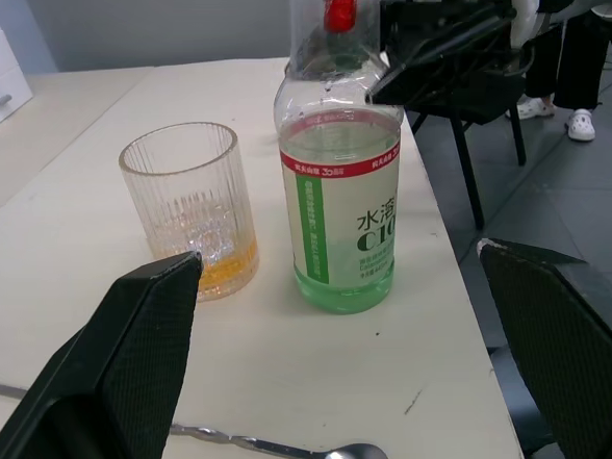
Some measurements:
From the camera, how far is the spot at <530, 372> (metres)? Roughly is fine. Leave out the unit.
0.08
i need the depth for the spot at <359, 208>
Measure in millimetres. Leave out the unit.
201
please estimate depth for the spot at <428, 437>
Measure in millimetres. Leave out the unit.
191
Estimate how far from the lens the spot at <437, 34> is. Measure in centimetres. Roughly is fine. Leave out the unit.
18
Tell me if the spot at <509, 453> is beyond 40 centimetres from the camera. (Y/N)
N.
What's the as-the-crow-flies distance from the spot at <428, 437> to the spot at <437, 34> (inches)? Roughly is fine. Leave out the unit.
7
